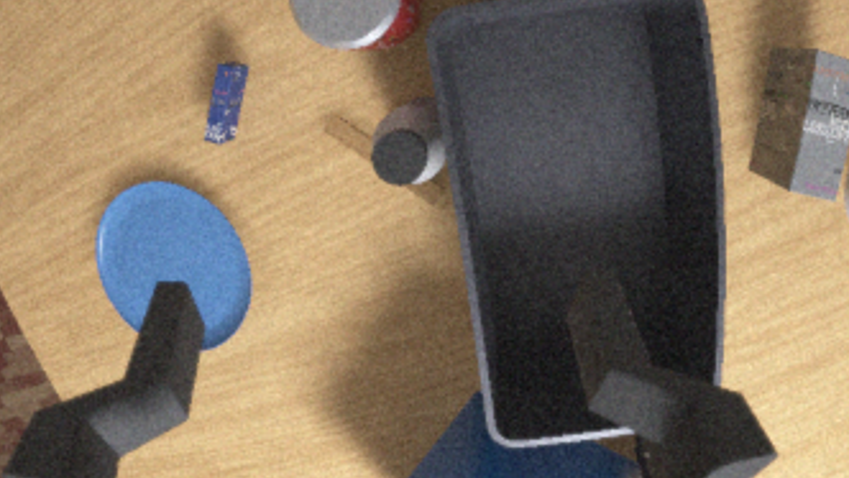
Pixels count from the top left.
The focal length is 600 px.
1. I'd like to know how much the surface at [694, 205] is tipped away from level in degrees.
90°.
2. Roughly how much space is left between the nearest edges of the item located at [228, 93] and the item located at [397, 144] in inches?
5.0 inches.
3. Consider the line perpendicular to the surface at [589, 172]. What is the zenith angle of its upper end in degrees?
0°.
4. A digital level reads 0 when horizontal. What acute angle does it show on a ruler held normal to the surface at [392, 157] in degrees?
90°.
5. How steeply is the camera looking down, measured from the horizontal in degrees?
71°.
